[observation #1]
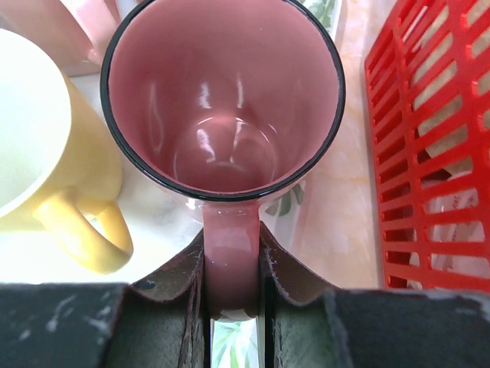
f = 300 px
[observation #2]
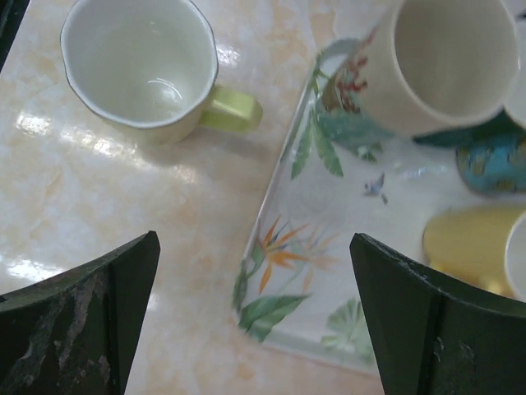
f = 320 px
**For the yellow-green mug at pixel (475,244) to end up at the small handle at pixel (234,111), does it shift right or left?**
left

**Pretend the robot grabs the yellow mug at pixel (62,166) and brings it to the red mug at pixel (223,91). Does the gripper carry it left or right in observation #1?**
right

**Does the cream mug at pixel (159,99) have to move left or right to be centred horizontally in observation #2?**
right

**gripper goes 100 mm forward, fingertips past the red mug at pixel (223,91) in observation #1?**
yes

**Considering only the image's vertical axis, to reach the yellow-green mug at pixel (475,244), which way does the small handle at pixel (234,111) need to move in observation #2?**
down

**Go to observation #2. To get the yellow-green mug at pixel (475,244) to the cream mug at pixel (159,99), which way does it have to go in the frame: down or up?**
up

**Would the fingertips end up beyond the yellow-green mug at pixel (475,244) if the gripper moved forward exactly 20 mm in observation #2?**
no

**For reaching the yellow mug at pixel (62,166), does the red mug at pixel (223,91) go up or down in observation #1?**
down

